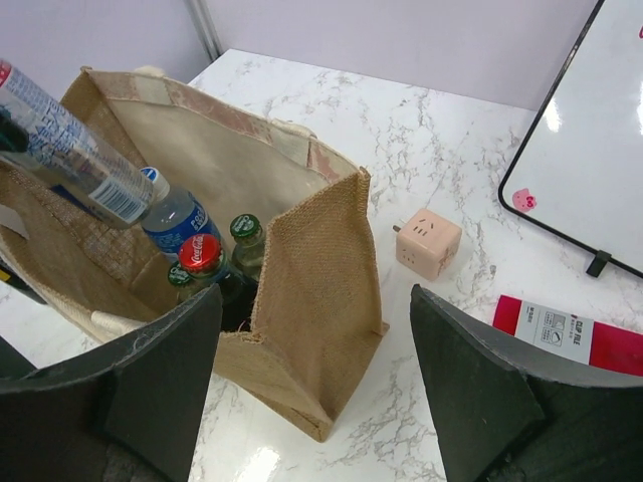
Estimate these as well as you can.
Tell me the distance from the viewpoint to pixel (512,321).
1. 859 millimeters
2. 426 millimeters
2
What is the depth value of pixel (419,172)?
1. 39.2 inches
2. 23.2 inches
2
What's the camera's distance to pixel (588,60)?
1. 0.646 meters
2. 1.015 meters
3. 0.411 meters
3
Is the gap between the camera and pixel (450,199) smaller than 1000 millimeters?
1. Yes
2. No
1
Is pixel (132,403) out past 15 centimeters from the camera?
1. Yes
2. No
2
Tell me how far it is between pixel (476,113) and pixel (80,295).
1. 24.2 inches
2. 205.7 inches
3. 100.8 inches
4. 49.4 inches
1
